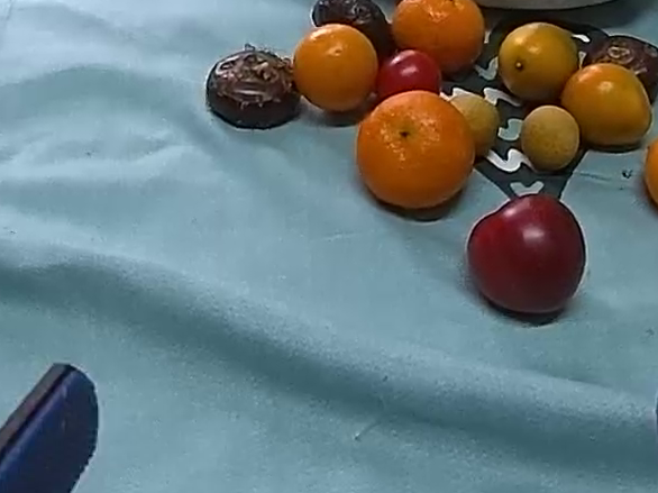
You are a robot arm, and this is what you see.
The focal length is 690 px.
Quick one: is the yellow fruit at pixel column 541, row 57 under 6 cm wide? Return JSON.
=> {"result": true}
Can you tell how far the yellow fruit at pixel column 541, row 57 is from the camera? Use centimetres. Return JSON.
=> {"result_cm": 30.2}
